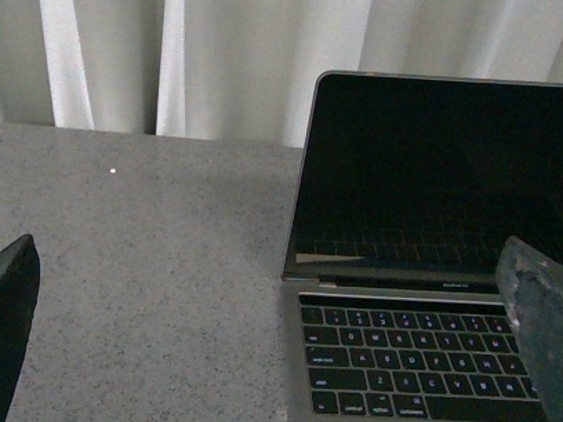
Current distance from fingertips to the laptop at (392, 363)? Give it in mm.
361 millimetres.
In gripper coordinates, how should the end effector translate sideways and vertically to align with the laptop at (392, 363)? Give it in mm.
Right: 126 millimetres; down: 278 millimetres.
